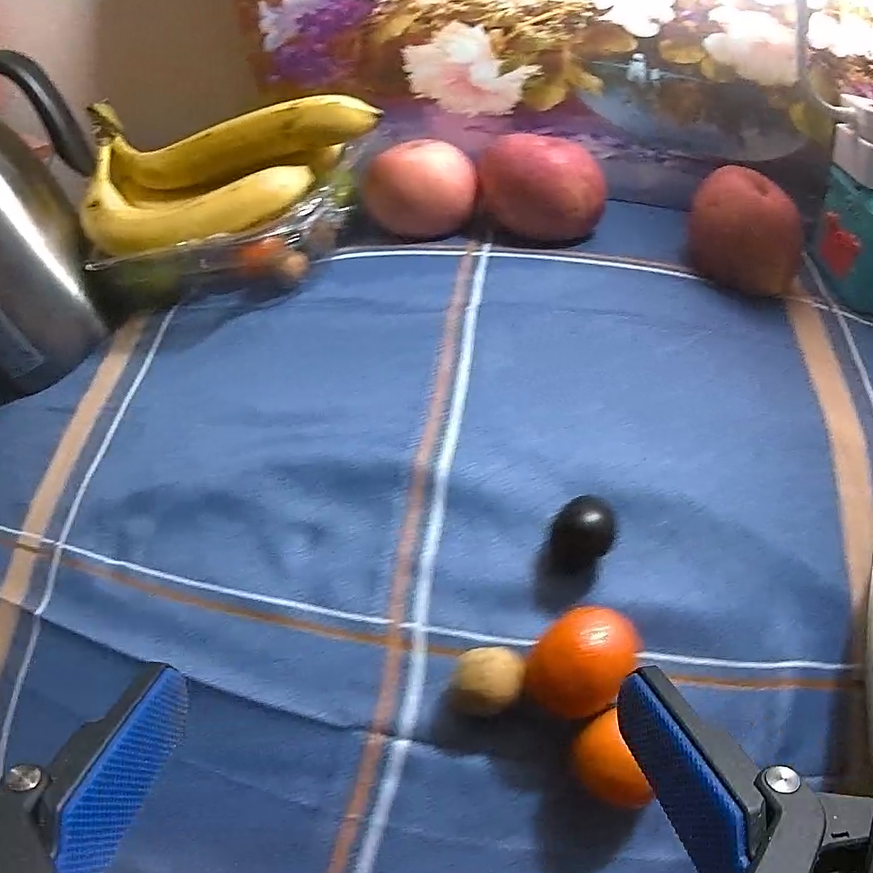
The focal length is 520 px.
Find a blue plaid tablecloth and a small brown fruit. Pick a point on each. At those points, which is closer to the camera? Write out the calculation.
Blue plaid tablecloth: pixel (262, 444), depth ≈ 24.0 cm
Small brown fruit: pixel (487, 681), depth ≈ 15.9 cm
Compare the depths: 15.9 < 24.0
Answer: small brown fruit
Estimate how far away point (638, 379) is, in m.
0.219
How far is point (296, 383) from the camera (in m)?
0.254
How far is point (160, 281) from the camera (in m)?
0.292
